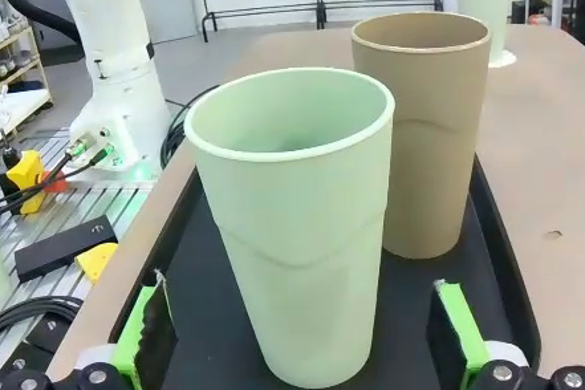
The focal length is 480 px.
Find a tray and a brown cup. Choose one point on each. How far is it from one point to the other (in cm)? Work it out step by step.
Tray: at (218, 380), depth ≈ 25.8 cm
Brown cup: at (427, 56), depth ≈ 24.2 cm
Offset in the image plane ≈ 21.5 cm
Depth offset = 25.8 - 24.2 = 1.6 cm
Distance = √(offset in the image plane² + depth offset²) = √(21.5² + 1.6²) = 21.6 cm
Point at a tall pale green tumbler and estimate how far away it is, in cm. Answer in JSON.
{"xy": [271, 200], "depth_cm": 17.1}
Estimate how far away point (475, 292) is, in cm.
29.5
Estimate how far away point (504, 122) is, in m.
0.496
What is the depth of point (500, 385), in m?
0.084
